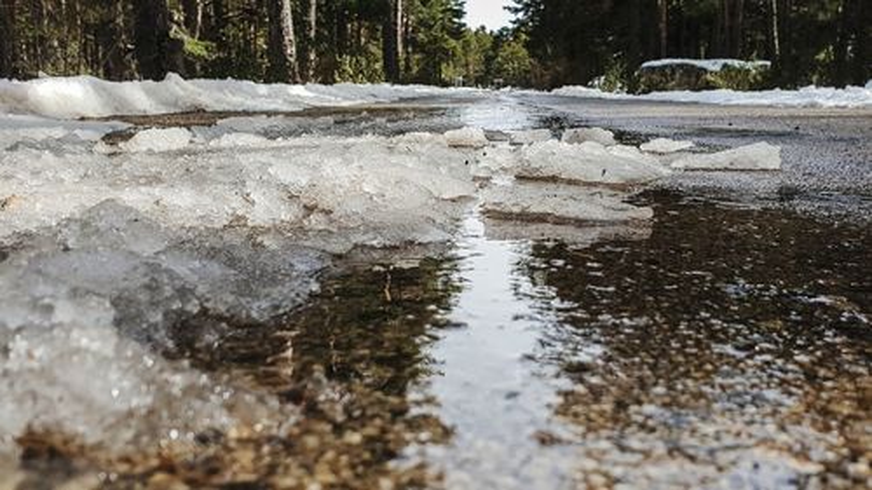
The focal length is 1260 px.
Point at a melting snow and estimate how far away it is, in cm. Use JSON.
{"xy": [735, 159], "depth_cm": 221.1}
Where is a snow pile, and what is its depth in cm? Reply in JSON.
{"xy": [588, 164], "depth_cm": 201.4}
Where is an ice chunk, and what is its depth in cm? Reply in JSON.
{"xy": [560, 204], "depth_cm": 170.4}
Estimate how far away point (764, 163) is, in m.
2.19
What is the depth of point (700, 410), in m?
1.11
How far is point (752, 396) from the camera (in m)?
1.13
